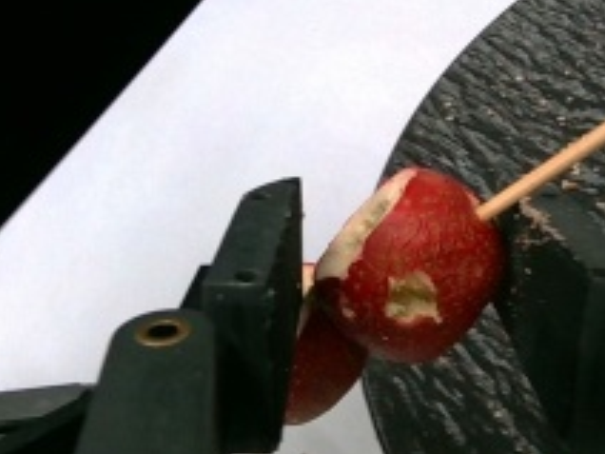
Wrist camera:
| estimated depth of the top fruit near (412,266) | 3.5in |
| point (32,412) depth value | 6.5in |
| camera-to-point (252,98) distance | 13.0in |
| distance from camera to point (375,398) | 6.1in |
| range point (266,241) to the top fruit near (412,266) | 0.8in |
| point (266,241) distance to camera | 3.4in |
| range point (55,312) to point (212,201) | 4.4in |
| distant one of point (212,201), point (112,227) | point (112,227) |
